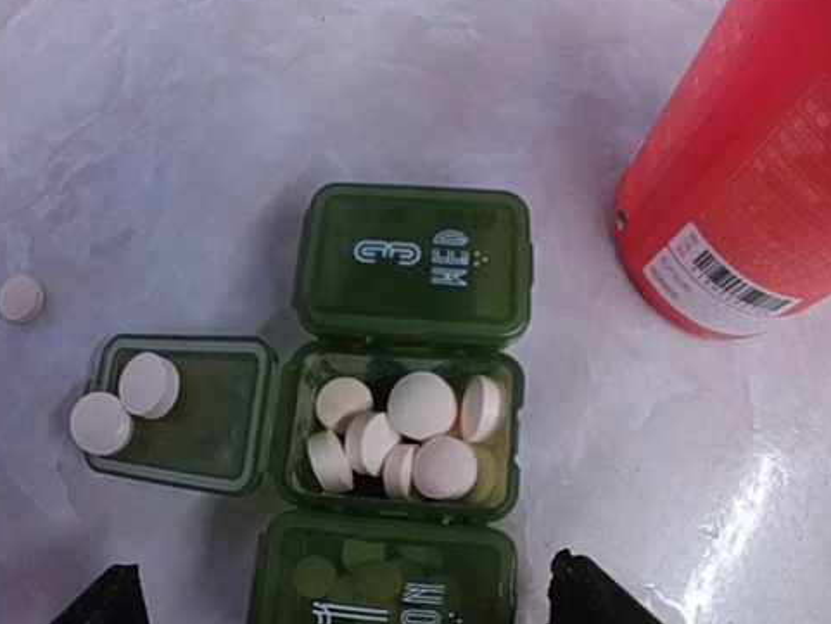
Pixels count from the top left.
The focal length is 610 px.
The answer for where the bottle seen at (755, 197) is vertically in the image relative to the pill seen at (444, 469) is up.
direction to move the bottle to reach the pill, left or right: left
